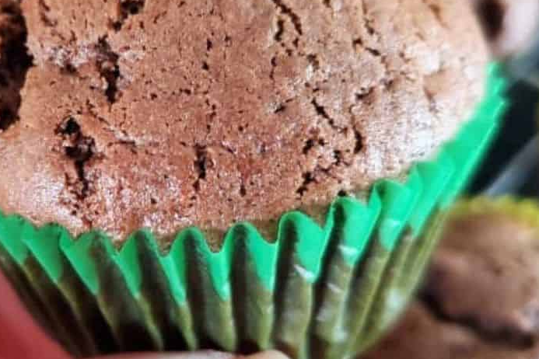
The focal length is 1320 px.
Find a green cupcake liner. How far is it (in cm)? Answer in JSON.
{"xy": [239, 272], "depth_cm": 17.3}
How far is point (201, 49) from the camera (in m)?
0.166
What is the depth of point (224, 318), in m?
0.181
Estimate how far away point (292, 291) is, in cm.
17.9
